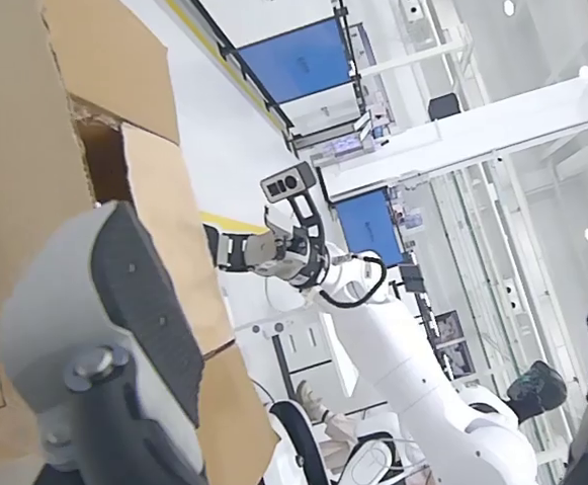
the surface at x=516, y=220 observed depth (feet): 26.0
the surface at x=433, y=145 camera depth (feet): 23.1
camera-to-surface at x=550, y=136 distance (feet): 22.2
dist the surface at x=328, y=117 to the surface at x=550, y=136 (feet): 11.3
